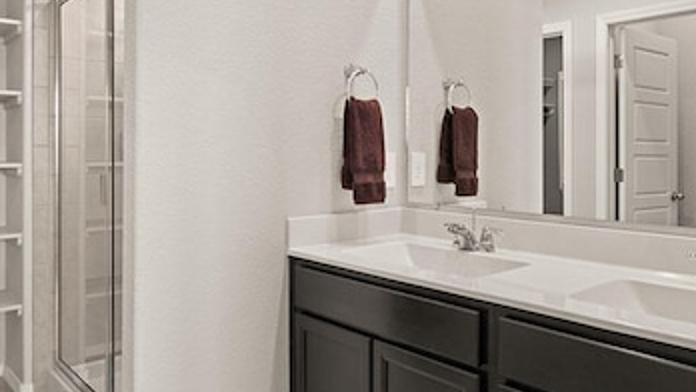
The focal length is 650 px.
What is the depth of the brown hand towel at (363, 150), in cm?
223.8
